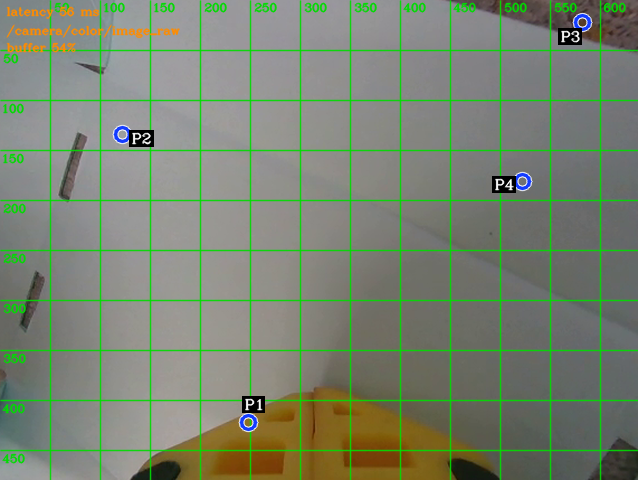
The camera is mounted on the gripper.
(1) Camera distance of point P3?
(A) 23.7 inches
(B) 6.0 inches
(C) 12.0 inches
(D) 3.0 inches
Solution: D
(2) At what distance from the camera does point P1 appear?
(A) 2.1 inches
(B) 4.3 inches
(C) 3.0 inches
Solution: C
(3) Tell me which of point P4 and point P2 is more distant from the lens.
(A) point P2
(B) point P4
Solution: A
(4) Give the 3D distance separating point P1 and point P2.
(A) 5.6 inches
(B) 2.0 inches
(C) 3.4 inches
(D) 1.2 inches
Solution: C
